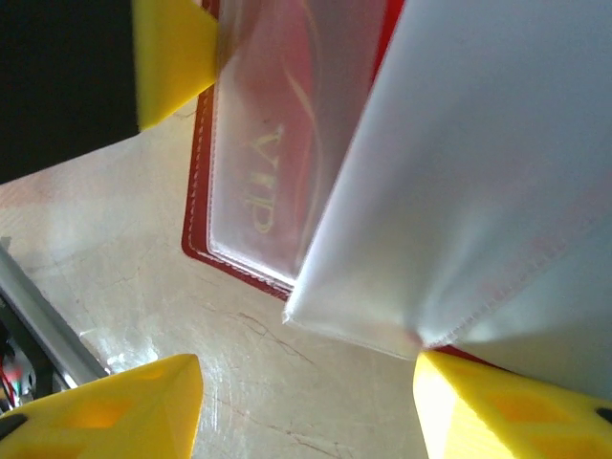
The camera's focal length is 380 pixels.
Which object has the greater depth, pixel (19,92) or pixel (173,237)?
Pixel (173,237).
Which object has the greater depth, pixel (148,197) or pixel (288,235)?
Pixel (148,197).
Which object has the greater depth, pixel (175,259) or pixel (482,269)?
Pixel (175,259).
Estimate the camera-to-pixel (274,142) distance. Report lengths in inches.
3.8 inches.
